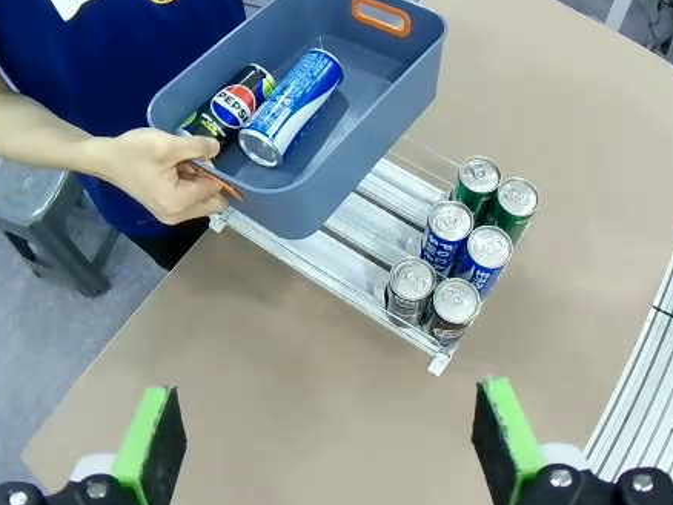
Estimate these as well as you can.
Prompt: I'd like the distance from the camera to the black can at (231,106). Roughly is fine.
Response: About 54 cm.

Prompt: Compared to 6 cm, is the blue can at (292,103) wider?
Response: No.

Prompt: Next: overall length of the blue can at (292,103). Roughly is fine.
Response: About 14 cm.

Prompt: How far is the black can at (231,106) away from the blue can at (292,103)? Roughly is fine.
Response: About 6 cm.

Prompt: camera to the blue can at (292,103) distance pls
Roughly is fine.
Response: About 53 cm.

